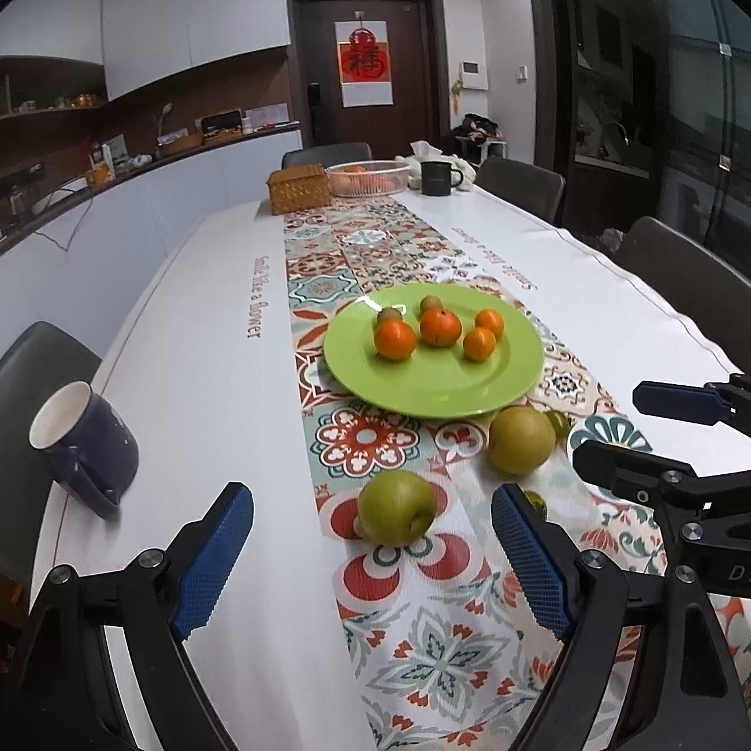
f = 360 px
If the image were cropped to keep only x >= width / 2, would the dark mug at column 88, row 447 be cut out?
Yes.
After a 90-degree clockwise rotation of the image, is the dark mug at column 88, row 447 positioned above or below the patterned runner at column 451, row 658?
Above.
